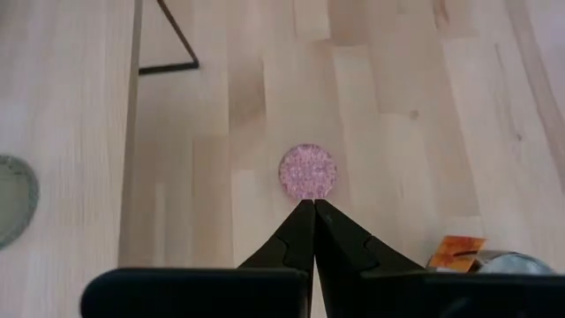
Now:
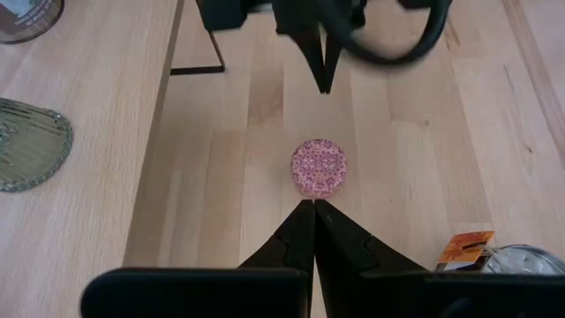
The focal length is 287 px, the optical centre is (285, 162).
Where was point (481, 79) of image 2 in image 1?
[472, 62]
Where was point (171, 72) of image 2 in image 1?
[140, 72]
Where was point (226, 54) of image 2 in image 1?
[196, 47]
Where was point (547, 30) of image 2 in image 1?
[541, 1]
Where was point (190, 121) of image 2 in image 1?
[167, 127]
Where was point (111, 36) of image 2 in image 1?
[61, 57]
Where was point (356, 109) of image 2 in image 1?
[342, 104]
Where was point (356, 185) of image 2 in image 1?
[346, 187]
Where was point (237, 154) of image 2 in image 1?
[220, 161]
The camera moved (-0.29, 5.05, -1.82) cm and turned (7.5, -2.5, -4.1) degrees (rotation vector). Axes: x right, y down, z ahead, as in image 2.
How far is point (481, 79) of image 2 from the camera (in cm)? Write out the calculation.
Match in image 1: (472, 62)
Lens distortion: small
With the camera's turn undone = (472, 62) rotated by (-7.5, 2.5, 4.1) degrees = (489, 114)
Disparity in y = 114 - 79 = 35 px
Pixels from centre = 114 - 162 = -48 px
Depth = (focal length * move down - pixels from centre * move ahead) / disparity = (287 * 5.05 - (-48) * (-1.82)) / 35 = (1449.35 - 87.36) / 35 = 1361.99 / 35 = 38.9 cm
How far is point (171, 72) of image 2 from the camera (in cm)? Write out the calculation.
Match in image 1: (140, 72)
Lens distortion: small
With the camera's turn undone = (140, 72) rotated by (-7.5, 2.5, 4.1) degrees = (165, 104)
Disparity in y = 104 - 72 = 32 px
Pixels from centre = 104 - 162 = -58 px
Depth = (focal length * move down - pixels from centre * move ahead) / disparity = (287 * 5.05 - (-58) * (-1.82)) / 32 = (1449.35 - 105.56) / 32 = 1343.79 / 32 = 42.0 cm
